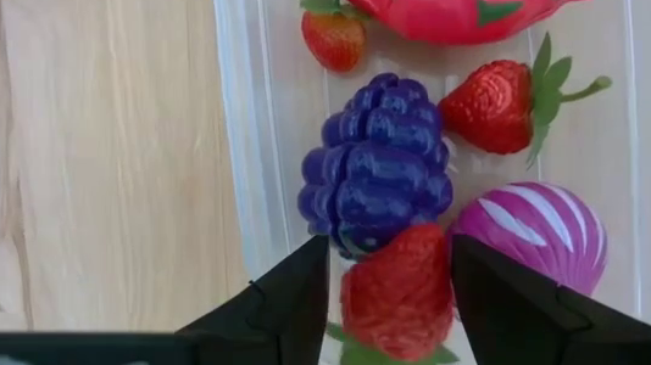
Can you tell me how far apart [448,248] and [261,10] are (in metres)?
0.119

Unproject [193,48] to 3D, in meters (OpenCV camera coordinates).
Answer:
(-0.054, -0.055, 0.166)

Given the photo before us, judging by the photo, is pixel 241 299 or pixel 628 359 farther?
pixel 241 299

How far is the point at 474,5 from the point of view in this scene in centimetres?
10.7

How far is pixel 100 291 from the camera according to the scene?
181 millimetres

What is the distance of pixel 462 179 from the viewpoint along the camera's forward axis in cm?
15.0

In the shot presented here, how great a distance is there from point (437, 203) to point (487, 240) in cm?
1.7

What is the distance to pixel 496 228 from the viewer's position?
10.9 centimetres

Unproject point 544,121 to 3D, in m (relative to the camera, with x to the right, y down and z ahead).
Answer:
(0.071, -0.020, 0.123)

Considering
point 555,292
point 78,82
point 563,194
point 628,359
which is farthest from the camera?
point 78,82

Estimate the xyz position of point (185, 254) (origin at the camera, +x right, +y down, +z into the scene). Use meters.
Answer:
(-0.060, 0.031, 0.174)

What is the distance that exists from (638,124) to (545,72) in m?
0.050

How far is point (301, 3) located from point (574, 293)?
0.415 feet

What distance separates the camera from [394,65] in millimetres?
151

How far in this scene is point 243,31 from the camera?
0.162m

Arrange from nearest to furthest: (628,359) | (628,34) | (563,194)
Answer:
(628,359) < (563,194) < (628,34)

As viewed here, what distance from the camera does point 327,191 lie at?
117mm

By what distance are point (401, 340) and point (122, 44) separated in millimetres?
160

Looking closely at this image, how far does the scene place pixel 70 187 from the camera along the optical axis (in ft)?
0.589

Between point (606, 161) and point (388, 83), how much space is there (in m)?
0.092

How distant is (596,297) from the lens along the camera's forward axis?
149 mm

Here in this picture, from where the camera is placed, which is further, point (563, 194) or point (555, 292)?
point (563, 194)

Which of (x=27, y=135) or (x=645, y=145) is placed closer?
(x=645, y=145)
